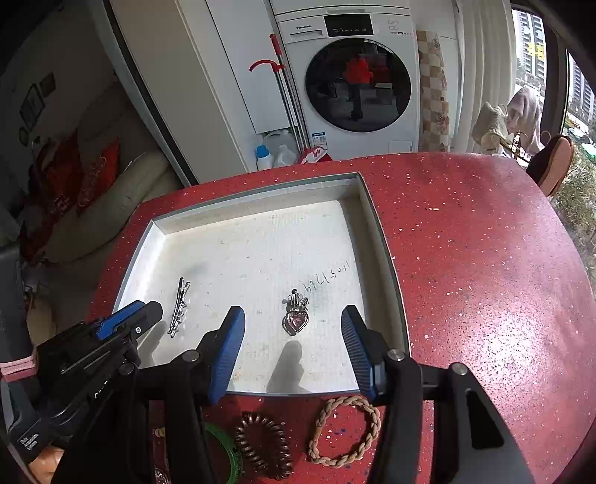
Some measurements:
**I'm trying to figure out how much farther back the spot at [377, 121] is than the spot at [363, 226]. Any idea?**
roughly 70.3cm

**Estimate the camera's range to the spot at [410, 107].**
roughly 83.5cm

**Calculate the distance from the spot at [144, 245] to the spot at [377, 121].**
roughly 111.0cm

